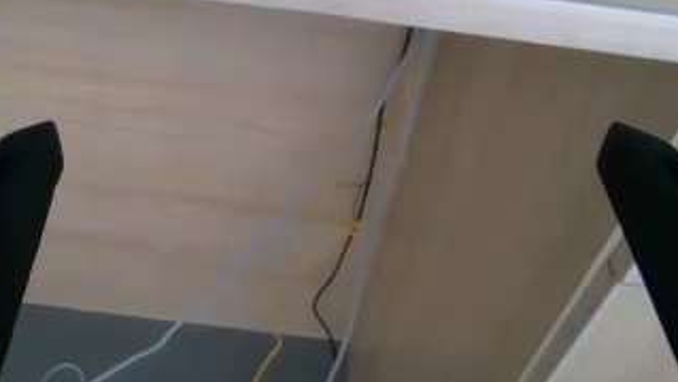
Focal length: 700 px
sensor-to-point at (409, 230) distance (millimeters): 809
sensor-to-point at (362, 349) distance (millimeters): 1020
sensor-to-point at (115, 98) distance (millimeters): 816
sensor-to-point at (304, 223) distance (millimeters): 978
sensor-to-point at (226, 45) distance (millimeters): 767
